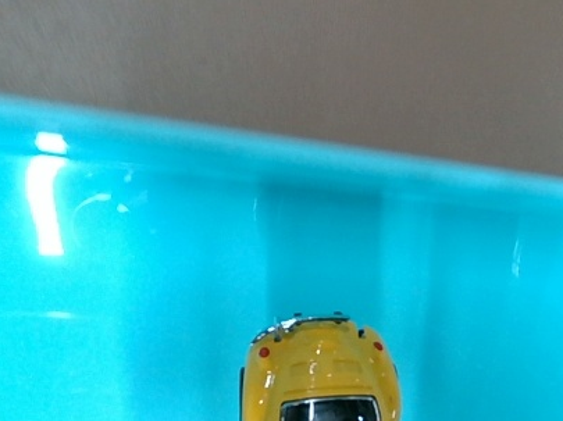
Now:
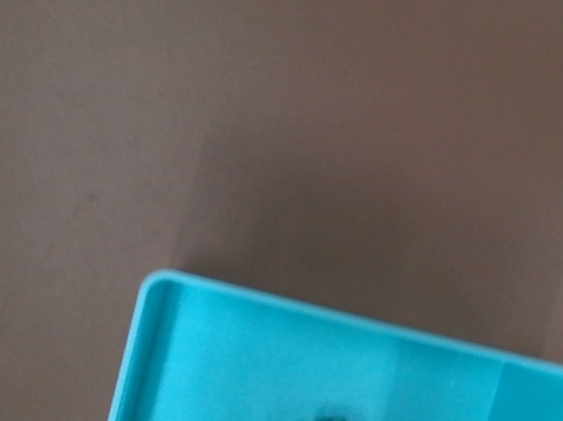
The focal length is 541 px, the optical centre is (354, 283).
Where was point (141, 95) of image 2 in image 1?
out of view
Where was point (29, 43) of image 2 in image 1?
out of view
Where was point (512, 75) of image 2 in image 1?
out of view
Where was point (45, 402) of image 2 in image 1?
out of view
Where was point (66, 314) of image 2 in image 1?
out of view
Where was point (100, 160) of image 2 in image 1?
out of view
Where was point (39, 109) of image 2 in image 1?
out of view
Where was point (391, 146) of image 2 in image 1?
out of view
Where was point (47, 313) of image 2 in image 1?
out of view
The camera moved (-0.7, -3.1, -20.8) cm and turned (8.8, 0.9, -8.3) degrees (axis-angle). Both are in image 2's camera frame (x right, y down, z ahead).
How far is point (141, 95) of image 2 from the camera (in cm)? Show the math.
Match in image 1: out of view, so can't triangulate
Depth by eye ≈ 37.2 cm
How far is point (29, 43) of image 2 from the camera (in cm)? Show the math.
Match in image 1: out of view, so can't triangulate
Depth by eye ≈ 34.9 cm
